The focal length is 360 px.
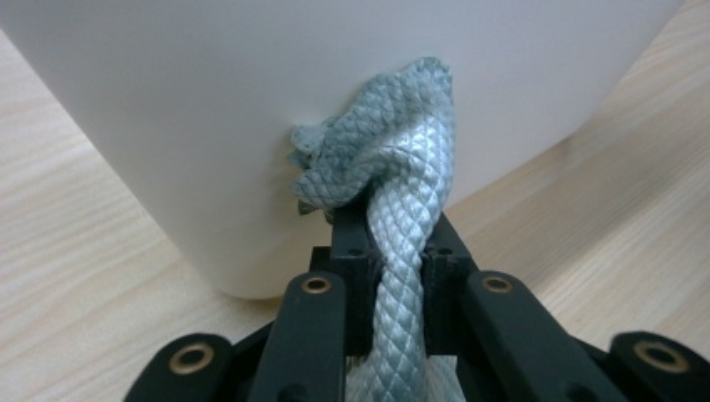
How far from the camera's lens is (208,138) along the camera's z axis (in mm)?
88

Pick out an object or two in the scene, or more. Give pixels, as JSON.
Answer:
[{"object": "thick grey-white braided rope", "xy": [402, 191]}]

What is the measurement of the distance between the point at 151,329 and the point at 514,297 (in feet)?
0.492

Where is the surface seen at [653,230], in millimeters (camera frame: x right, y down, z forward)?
(161, 16, 194)

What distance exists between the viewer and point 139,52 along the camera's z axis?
0.069m

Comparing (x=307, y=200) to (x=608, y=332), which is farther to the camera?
(x=608, y=332)

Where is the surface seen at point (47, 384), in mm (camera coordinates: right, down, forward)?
(-120, 71, 141)

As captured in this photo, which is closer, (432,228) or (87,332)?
(432,228)

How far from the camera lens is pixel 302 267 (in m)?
0.147

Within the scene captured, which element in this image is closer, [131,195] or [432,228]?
[432,228]

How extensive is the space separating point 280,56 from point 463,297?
60 millimetres

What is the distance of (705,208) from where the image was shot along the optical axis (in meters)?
0.204

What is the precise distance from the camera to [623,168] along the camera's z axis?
22.0 centimetres

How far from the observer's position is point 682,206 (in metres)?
0.204

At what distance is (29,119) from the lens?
0.741 ft

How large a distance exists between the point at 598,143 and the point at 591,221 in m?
0.066

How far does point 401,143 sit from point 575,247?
15.0 centimetres

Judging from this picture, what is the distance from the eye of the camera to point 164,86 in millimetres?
75
